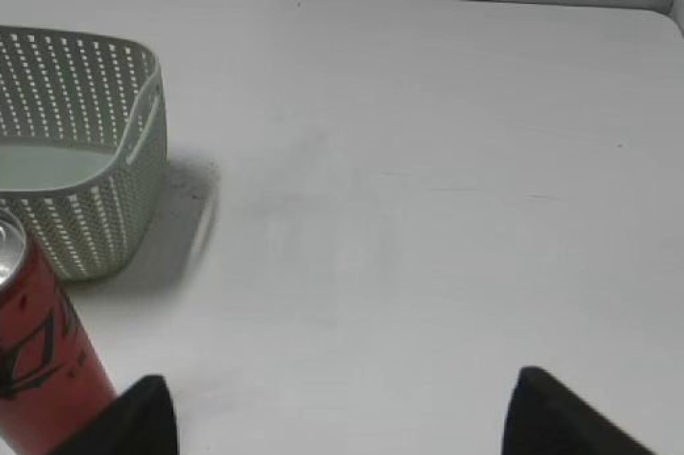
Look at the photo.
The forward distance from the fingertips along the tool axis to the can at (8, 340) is 11.4 centimetres.
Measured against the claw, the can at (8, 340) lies left.
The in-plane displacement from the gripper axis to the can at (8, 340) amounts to 12.2 centimetres left and 4.2 centimetres down.
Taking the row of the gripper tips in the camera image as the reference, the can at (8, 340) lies above it.
